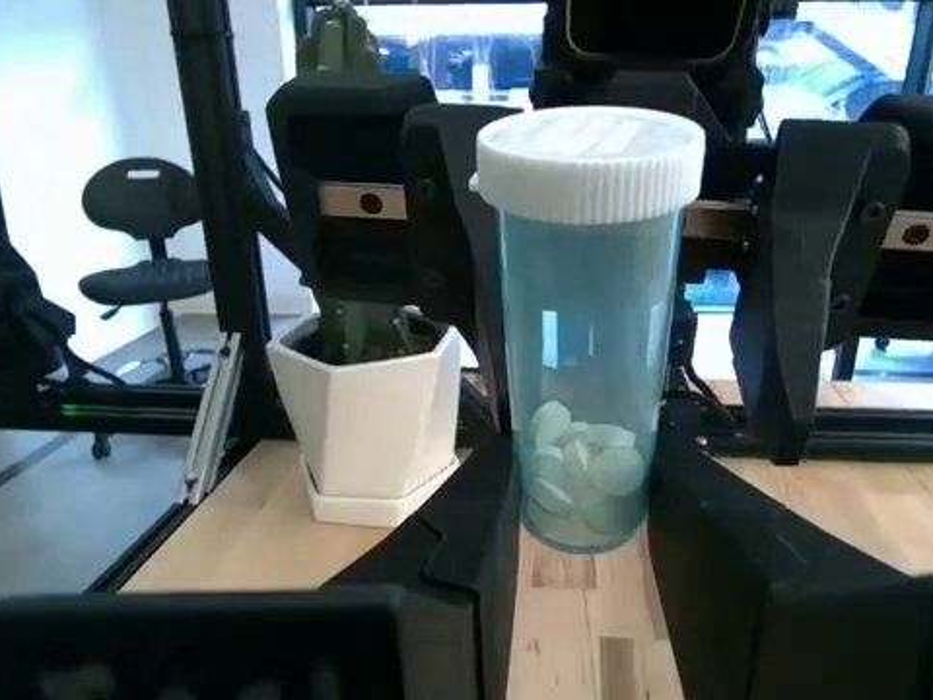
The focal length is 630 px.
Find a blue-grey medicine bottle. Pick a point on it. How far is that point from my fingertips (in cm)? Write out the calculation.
Where the fingertips would meet: at (583, 457), depth: about 10.9 cm
Blue-grey medicine bottle: at (582, 333), depth: about 8.3 cm
Forward = object depth - fingertip depth = 8.3 - 10.9 = -2.6 cm
Right of the fingertips: about -0.3 cm
Down from the fingertips: about -2.1 cm
Total distance = sqrt(forward^2 + right^2 + down^2) = sqrt((-2.6)^2 + (-0.3)^2 + (-2.1)^2) = 3.4 cm
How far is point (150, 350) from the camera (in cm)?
287.4
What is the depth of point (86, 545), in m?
1.78
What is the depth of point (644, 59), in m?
0.18
